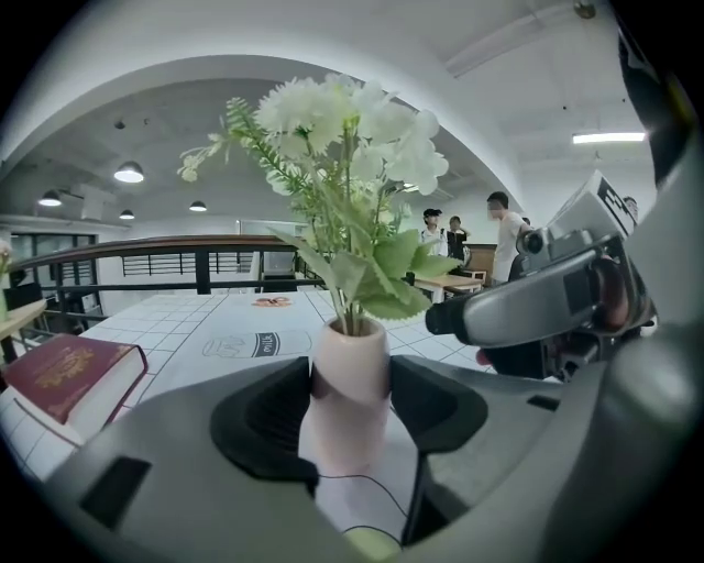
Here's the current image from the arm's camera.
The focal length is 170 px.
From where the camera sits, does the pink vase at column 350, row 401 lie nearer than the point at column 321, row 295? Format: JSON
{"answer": true}
